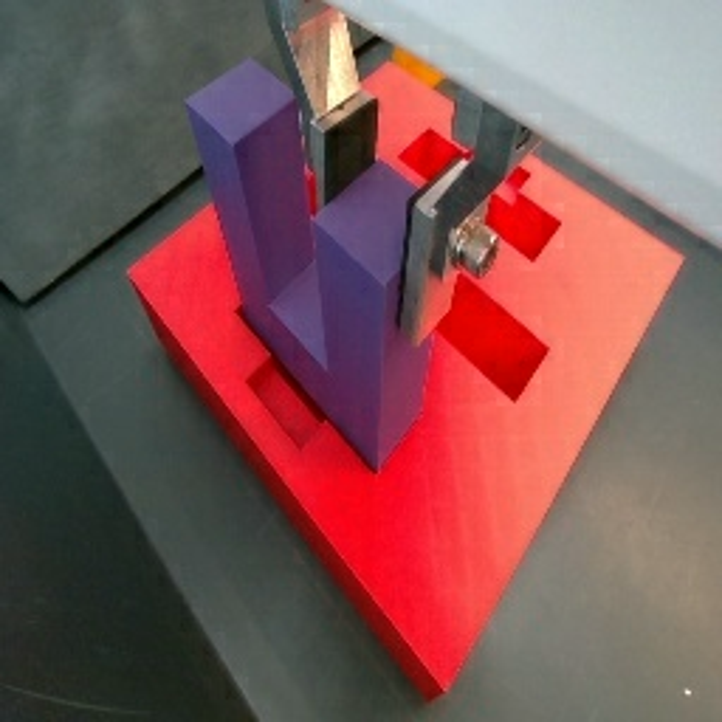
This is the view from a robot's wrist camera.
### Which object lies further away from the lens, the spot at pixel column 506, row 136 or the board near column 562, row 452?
board near column 562, row 452

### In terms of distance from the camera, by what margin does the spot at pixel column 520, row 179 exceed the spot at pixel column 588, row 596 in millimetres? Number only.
70

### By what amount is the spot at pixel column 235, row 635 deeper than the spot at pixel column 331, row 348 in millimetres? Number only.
45

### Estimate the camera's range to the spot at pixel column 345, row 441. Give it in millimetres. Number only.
207

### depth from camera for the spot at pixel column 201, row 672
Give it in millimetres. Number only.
198

